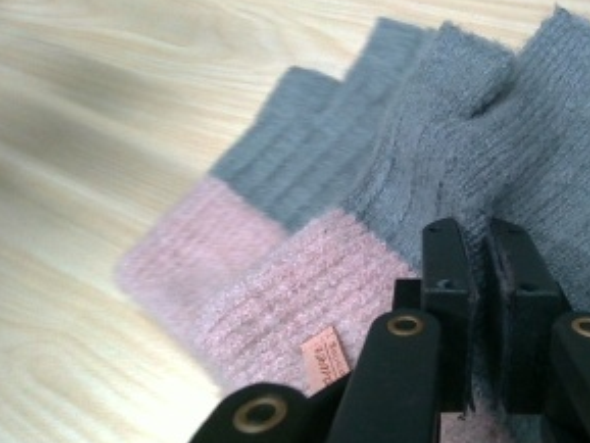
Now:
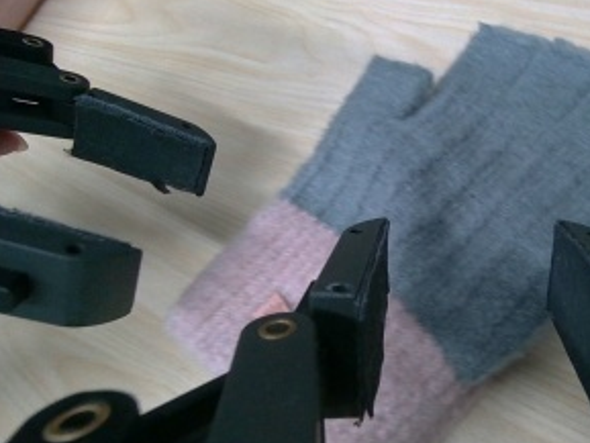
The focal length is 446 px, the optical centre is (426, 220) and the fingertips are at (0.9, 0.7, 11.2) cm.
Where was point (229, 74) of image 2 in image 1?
[144, 55]
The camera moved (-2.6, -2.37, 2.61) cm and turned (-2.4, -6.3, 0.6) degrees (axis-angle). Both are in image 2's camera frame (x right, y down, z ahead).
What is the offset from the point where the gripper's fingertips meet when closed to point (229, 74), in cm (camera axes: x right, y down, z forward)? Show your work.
Match in image 1: (144, 55)
Lens distortion: small
Corrected for the turn = (144, 55) rotated by (2.4, 6.3, -0.6) degrees = (203, 47)
Disparity in y = 47 - 74 = -27 px
Pixels from centre = 47 - 220 = -173 px
Depth = (focal length * move down - pixels from centre * move ahead) / disparity = (446 * (-2.37) - (-173) * 2.61) / (-27) = (-1057.02 - (-451.53)) / (-27) = -605.49 / (-27) = 22.4 cm
Right of the camera = (x - centre x) * depth / focal length = (229 - 426) * 22.4 / 446 = -9.9 cm
Down from the camera = (y - centre y) * depth / focal length = (74 - 220) * 22.4 / 446 = -7.3 cm
Offset = (right, down, depth) - fingertips = (-9.9, -7.3, 22.4) - (0.9, 0.7, 11.2) = (-10.8, -8.0, 11.2) cm
Between the fingers? no
